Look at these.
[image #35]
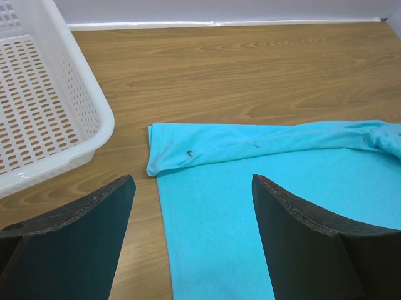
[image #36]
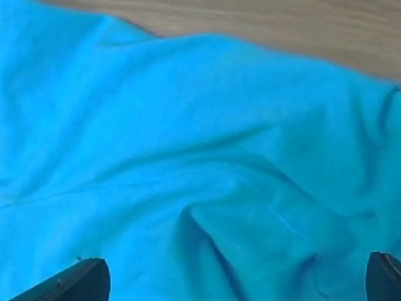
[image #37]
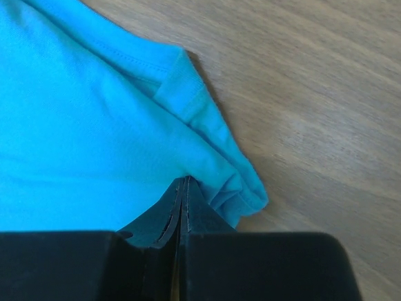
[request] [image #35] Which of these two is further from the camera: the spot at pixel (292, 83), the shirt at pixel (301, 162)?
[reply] the spot at pixel (292, 83)
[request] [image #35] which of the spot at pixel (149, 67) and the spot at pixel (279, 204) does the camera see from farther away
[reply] the spot at pixel (149, 67)
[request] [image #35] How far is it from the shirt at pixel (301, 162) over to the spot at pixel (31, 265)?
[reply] 16.5in
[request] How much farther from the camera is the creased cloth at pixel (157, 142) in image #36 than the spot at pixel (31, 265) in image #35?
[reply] 7.1in
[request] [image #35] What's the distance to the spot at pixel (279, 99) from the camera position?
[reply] 18.9in
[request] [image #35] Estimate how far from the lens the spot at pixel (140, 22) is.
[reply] 19.8in
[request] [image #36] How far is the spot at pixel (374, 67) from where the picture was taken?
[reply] 8.6in
